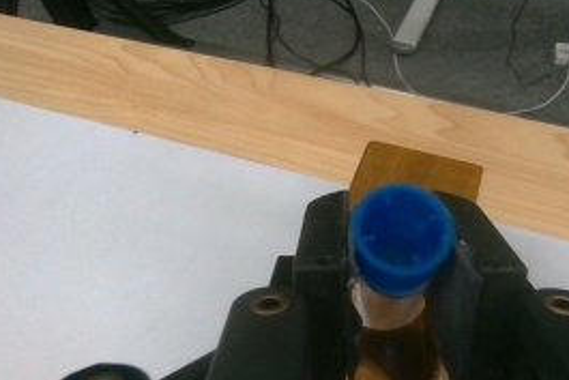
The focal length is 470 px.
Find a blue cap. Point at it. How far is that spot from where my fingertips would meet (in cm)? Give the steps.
Where the fingertips would meet: at (379, 243), depth ≈ 11.2 cm
Blue cap: at (402, 224), depth ≈ 8.6 cm
Ahead = object depth − fingertip depth = 8.6 − 11.2 = -2.6 cm
Right of the fingertips ≈ 0.2 cm
Down from the fingertips ≈ -0.5 cm
Distance = √(ahead² + right² + down²) = √((-2.6)² + 0.2² + (-0.5)²) = 2.7 cm
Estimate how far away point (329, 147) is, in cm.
28.1
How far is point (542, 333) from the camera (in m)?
0.064
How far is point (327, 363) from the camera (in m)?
0.081
